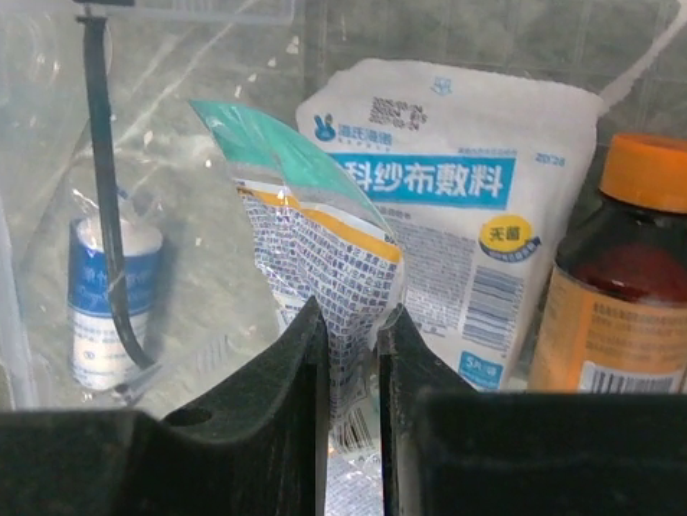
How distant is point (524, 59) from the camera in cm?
17.9

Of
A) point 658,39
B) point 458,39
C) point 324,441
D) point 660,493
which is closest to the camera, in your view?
point 660,493

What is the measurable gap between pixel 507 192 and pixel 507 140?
0.016 metres

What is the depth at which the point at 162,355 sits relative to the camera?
29.4 cm

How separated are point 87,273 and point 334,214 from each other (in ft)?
0.500

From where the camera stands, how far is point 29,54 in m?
0.264

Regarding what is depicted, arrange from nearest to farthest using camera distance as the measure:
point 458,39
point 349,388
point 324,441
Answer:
1. point 324,441
2. point 349,388
3. point 458,39

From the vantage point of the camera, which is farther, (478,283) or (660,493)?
(478,283)

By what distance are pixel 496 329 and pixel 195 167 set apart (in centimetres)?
14.4

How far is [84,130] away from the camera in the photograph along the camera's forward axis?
26.6 centimetres

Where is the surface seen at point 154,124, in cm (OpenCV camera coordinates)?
(-8.1, -5.8, 24.9)

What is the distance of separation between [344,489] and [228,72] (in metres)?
0.189

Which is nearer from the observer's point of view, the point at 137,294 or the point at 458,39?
the point at 458,39

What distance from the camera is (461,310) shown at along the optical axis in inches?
7.58

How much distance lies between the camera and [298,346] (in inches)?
4.27

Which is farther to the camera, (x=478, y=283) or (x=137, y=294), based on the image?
(x=137, y=294)

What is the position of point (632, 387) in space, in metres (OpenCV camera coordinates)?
(0.081, 0.036, 0.154)

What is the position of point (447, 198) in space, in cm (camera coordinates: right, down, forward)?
(3.4, -2.0, 18.3)

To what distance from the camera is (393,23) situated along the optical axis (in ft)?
0.632

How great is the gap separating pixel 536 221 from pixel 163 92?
0.163 metres

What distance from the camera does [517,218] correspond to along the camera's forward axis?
17.4 centimetres

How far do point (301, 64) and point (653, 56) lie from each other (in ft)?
0.395

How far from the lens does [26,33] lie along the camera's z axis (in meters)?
0.261
